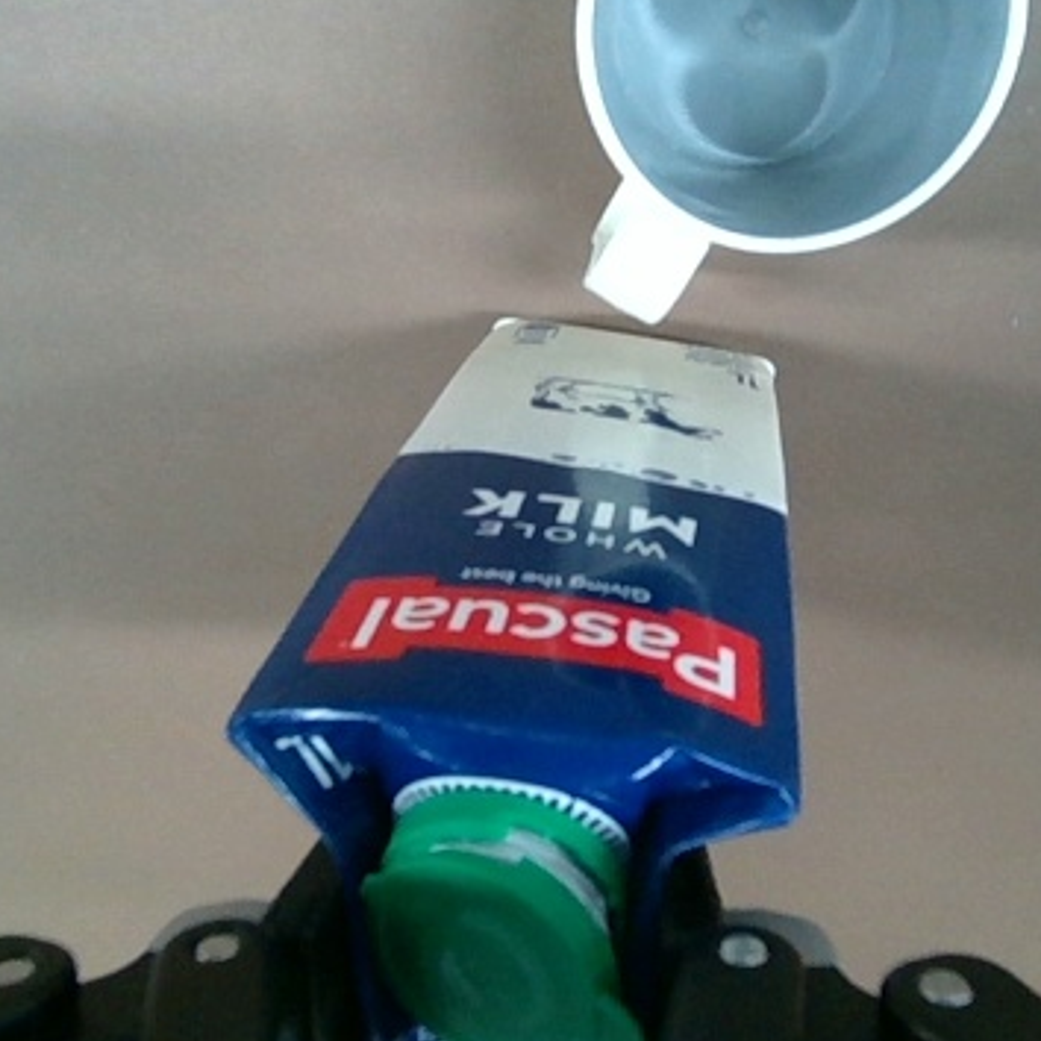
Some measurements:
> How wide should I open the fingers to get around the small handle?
The small handle has a width of 2.2 cm.
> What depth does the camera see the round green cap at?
Measured from the camera, the round green cap is 11.8 cm away.
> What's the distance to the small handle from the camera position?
The small handle lies at roughly 23.2 cm from the camera.
